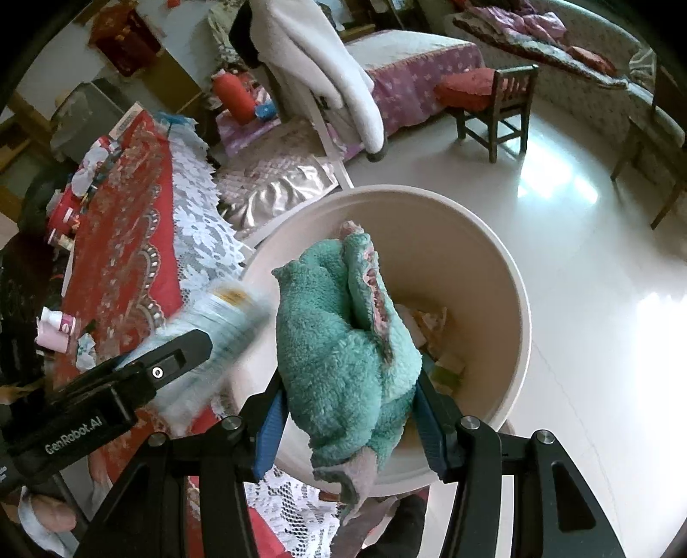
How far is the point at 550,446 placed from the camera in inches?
2.09

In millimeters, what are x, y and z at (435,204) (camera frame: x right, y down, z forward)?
(78, -89, 211)

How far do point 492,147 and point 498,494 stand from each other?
1304mm

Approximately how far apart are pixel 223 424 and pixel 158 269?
0.936 ft

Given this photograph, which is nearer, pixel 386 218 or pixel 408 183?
pixel 386 218

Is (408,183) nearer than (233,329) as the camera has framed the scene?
No

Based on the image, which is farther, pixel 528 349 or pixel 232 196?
pixel 232 196

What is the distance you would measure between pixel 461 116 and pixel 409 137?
32.5 cm

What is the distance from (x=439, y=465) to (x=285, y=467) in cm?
15.4

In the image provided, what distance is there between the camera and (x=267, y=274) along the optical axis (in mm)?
271

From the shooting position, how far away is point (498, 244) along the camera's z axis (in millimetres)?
177

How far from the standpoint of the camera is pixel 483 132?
39.69 inches

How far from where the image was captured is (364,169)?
119.5 centimetres

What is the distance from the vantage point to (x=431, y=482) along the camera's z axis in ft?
0.462

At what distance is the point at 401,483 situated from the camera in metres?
0.146

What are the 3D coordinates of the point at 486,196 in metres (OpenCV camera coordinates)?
(0.601, -0.466, 0.949)

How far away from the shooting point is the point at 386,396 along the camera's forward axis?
0.087m
